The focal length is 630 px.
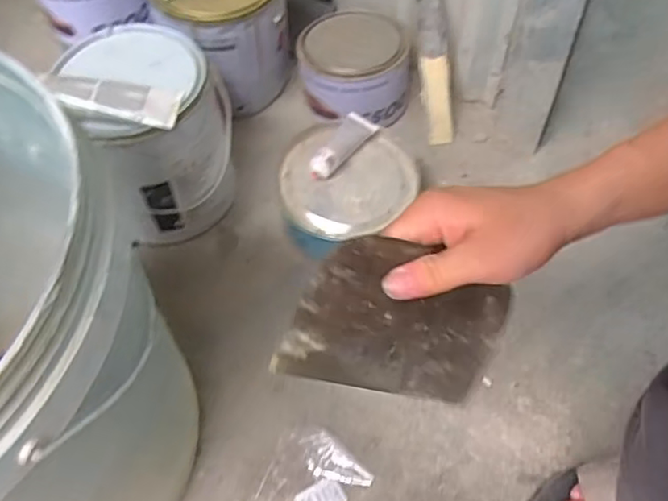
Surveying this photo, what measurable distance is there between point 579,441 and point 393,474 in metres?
0.17

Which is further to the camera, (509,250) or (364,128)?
(364,128)

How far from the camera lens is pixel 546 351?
2.033ft

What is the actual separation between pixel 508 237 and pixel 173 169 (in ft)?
1.22

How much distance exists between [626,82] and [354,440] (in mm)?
591

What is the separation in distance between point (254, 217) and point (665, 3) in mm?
691

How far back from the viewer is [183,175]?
2.062ft

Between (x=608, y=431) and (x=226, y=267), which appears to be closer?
(x=608, y=431)

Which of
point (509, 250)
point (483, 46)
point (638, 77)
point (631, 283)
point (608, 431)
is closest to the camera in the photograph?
point (509, 250)

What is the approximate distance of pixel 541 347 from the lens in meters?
0.62

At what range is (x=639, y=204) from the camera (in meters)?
0.38

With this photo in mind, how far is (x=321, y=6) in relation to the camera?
859mm

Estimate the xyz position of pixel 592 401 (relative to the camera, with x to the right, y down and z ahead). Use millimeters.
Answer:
(245, 143, 589)

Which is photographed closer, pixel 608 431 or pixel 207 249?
pixel 608 431

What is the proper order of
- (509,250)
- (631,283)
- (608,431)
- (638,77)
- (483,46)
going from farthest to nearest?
(638,77) → (483,46) → (631,283) → (608,431) → (509,250)

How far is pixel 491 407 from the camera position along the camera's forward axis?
1.945 feet

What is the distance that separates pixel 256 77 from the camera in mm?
769

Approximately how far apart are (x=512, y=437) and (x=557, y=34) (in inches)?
15.62

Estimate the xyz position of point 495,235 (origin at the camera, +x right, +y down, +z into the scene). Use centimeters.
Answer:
(9.4, -0.9, 36.2)

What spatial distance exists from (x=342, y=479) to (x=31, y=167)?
36.1 centimetres

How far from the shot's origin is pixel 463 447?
573 mm

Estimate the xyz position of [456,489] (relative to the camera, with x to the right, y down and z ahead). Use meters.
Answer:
(0.109, 0.211, 0.553)

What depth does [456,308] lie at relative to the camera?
418 mm
